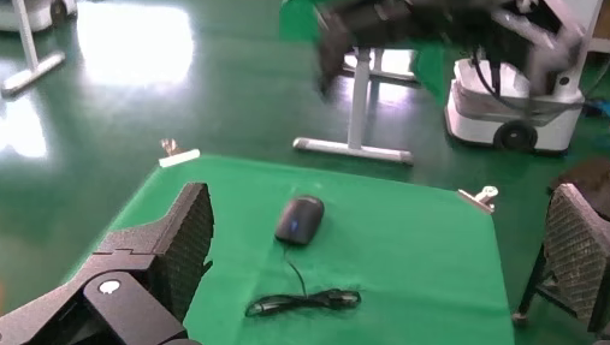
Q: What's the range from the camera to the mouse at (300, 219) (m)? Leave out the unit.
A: 0.685
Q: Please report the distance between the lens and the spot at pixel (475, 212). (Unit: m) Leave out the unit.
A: 0.715
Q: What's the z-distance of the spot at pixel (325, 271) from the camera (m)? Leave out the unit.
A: 0.636
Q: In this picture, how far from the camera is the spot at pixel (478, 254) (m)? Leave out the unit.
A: 0.654
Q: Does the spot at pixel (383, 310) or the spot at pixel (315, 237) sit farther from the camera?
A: spot at pixel (315, 237)
